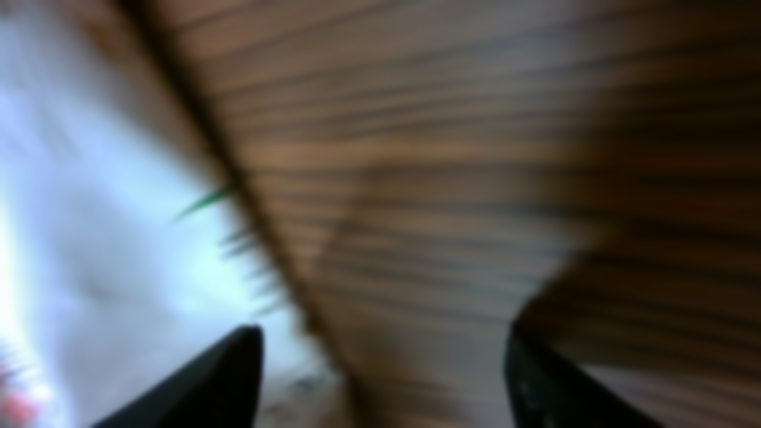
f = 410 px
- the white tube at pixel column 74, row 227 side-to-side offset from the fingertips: Left: 0.095 m.
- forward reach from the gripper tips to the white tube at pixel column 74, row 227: 0.036 m.
